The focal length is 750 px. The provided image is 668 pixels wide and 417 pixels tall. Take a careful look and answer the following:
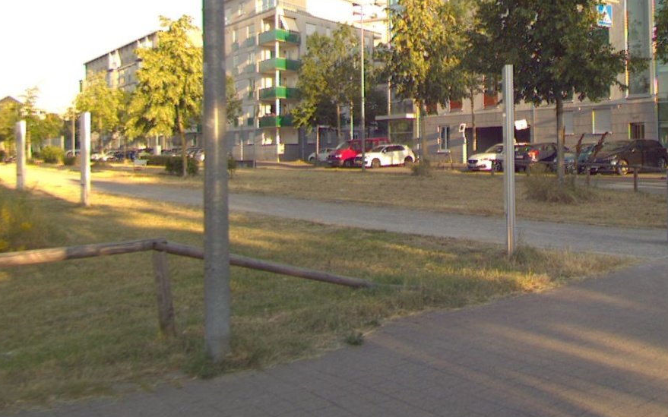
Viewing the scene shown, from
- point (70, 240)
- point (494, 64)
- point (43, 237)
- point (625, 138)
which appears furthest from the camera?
point (625, 138)

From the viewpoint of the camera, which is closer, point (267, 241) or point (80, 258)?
point (80, 258)

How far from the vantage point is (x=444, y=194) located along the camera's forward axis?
1848 cm

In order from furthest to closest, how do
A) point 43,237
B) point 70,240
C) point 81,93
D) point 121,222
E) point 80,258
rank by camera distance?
point 81,93
point 121,222
point 70,240
point 43,237
point 80,258

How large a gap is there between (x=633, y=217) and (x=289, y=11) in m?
69.2

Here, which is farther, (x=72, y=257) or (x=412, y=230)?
(x=412, y=230)

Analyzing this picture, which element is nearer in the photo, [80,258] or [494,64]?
[80,258]

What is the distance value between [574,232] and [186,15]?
24.4 metres

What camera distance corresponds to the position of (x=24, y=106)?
247ft

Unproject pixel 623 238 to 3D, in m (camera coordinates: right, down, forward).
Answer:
(3.93, 0.40, 10.01)

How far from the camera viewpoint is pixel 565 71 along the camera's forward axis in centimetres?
1471

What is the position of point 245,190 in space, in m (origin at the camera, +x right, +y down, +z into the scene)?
(-2.48, -0.53, 22.11)

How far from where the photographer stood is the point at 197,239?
11.1m

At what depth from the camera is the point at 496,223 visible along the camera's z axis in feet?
40.0

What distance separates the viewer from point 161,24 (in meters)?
31.0

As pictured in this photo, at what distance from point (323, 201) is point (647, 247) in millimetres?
9897

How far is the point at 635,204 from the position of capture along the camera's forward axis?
14344 millimetres

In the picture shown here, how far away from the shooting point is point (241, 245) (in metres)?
10.4

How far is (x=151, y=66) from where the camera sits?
30.3 meters

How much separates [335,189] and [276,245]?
445 inches

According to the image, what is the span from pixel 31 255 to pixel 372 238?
429 cm

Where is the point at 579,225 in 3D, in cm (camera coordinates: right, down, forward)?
(385, 27, 1157)

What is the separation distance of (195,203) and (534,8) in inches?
346
